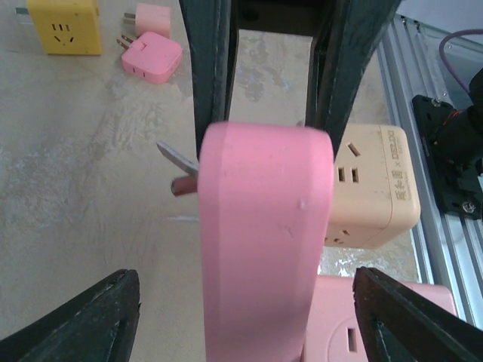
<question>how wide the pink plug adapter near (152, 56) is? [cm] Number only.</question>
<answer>8.1</answer>
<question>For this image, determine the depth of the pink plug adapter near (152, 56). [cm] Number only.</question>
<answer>34.7</answer>
